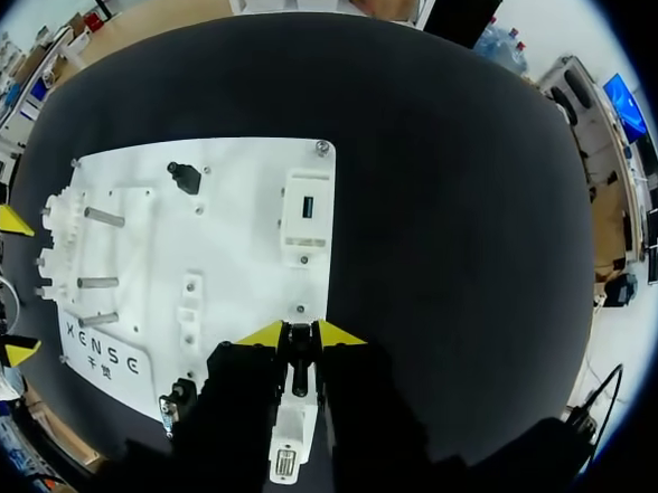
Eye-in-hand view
depth of the small dark plug near (x=297, y=363)
Tell me briefly.
9.0 cm, roughly.

the spot at pixel (x=250, y=212) further than 8 cm from cam
Yes

Order the spot at pixel (x=213, y=377) and the spot at pixel (x=153, y=302) by distance to the camera: which is closest? Tell me briefly.
The spot at pixel (x=213, y=377) is closer to the camera.

depth of the spot at pixel (x=322, y=259)
Tell me briefly.
Maybe 15.0 cm.

closest to cam between the spot at pixel (x=165, y=335) and the spot at pixel (x=346, y=119)? Tell me briefly.
That would be the spot at pixel (x=165, y=335).

How far off is the spot at pixel (x=229, y=239) from whoever took this picture? Tell me briefly.
About 14.8 cm.

